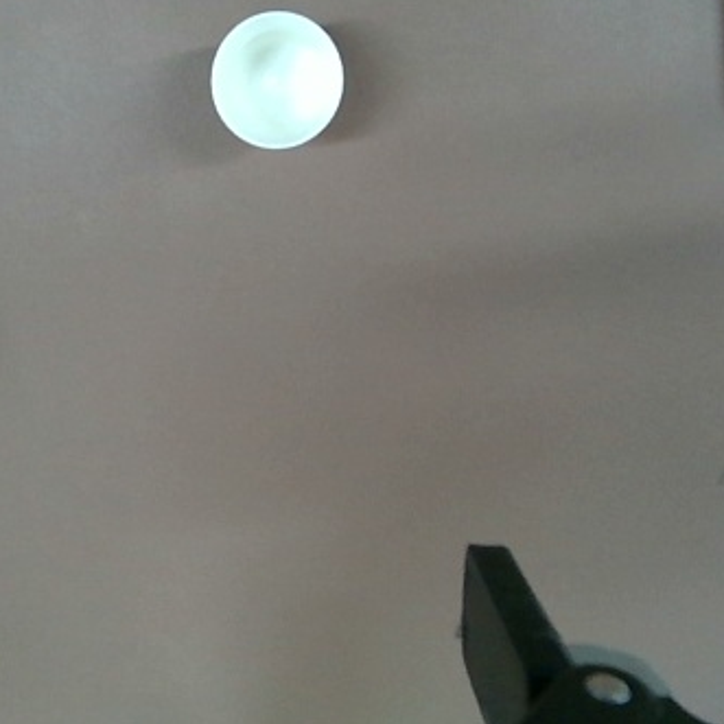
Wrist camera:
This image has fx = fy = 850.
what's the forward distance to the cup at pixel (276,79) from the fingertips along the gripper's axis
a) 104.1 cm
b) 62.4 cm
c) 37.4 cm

c

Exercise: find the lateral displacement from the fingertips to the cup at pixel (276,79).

Right: 1.5 cm

